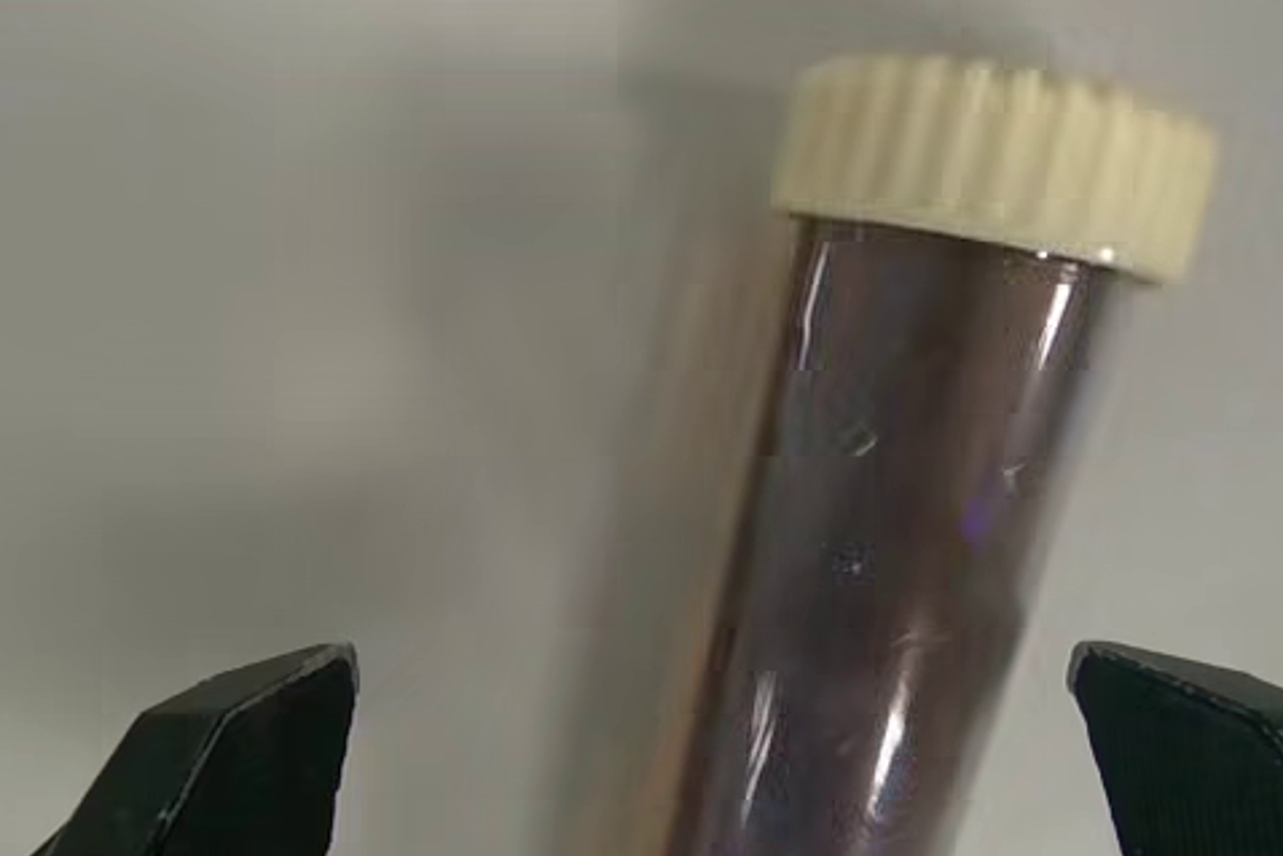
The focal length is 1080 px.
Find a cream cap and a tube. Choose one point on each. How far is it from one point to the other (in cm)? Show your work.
Cream cap: pixel (1066, 167), depth ≈ 8.5 cm
Tube: pixel (978, 207), depth ≈ 8.7 cm
Difference across the image ≈ 0.7 cm
Depth difference = 8.7 - 8.5 = 0.2 cm
Straight-line distance = √(difference across the image² + depth difference²) = √(0.7² + 0.2²) = 0.7 cm
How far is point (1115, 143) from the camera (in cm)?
8.5
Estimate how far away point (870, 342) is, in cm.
9.4
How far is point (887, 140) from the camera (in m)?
0.089
